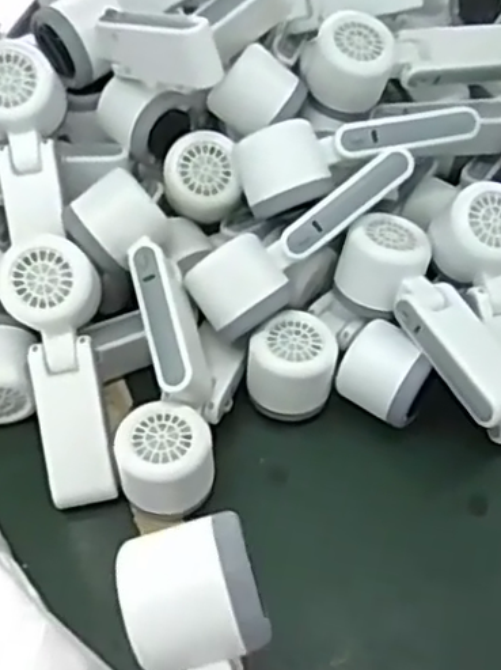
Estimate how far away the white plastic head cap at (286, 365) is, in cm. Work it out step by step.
Edges: (292, 309), (292, 422)
Physical span: about 7.5 cm
Span in pixels = 422 - 309 = 113 px
Focal length: about 830 px
Depth = focal length * physical span / span in pixels = 830 * 7.5 / 113 = 55.1 cm
